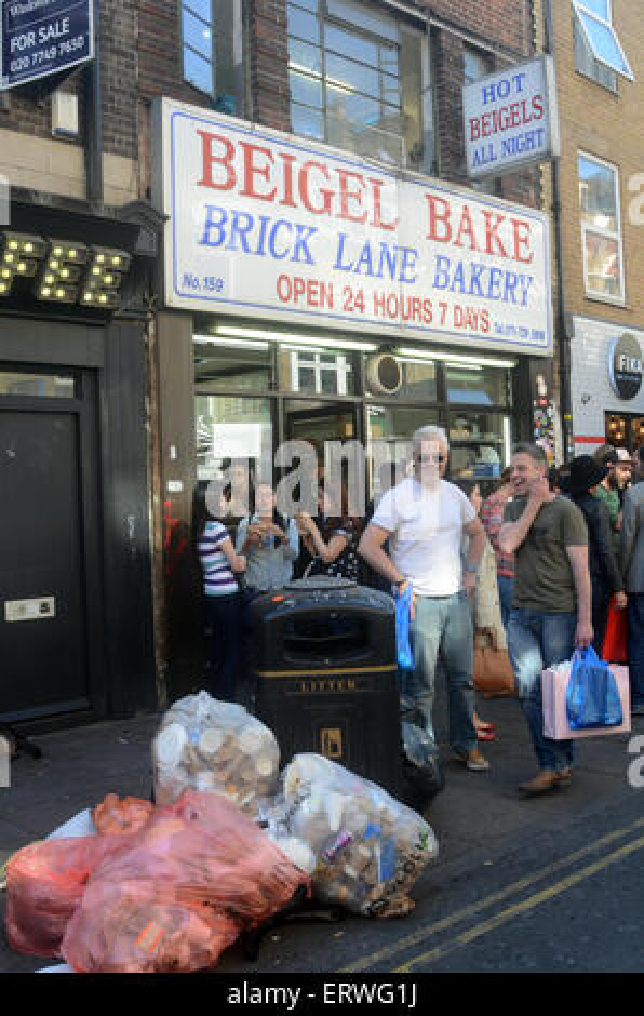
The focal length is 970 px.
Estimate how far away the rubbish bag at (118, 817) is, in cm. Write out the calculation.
Opposite edges: (90, 812), (152, 812)
Real size ≈ 25.1 cm
Size in pixels = 152 - 90 = 62 px
Depth = focal length * real size / size in pixels = 970 * 25.1 / 62 = 392.7 cm
